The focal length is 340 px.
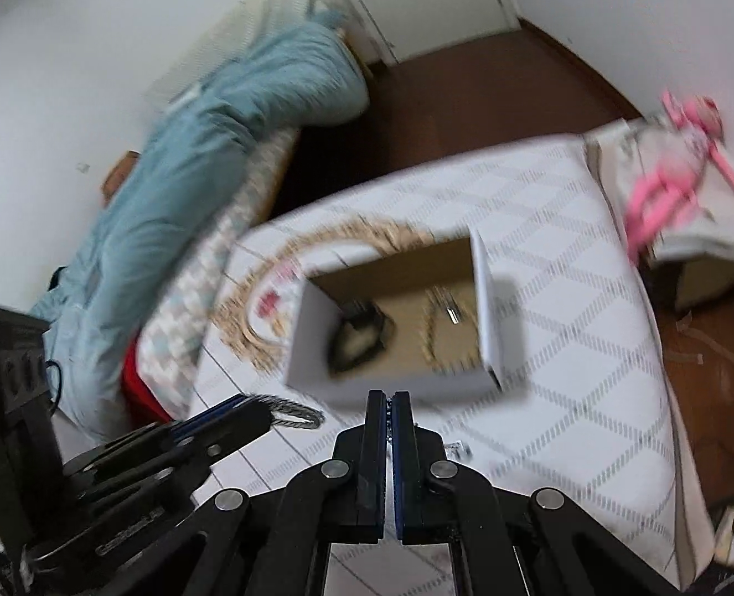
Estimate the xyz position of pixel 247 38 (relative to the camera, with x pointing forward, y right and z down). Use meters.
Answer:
(1.541, -0.748, -1.580)

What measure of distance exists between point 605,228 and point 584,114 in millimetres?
1031

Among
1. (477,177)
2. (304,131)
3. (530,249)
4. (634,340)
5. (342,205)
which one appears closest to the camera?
(634,340)

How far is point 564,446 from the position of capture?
21.0 cm

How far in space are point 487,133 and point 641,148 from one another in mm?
643

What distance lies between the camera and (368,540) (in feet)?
0.209

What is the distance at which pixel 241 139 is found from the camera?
70.9 cm

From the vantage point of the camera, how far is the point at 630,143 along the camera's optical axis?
1.747 ft

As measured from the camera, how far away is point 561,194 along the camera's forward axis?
31.7 centimetres

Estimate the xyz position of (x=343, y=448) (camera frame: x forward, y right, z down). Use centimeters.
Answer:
(9.0, -0.7, 4.2)

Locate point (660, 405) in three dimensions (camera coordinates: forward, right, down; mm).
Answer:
(183, 227, 81)

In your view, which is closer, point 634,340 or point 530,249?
point 634,340

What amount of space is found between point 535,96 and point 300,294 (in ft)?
4.334

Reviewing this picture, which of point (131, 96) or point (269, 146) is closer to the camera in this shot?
point (269, 146)

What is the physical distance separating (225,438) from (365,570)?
211 mm

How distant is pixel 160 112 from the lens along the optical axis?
192.7 cm

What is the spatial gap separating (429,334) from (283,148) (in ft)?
2.475

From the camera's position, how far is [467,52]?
5.021ft

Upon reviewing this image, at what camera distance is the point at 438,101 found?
4.419 feet

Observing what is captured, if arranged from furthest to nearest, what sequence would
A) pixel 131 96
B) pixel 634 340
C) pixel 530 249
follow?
pixel 131 96 > pixel 530 249 > pixel 634 340

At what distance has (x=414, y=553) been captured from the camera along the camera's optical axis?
0.221 metres

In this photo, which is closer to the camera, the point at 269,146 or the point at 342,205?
the point at 342,205

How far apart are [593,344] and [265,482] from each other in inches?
13.83
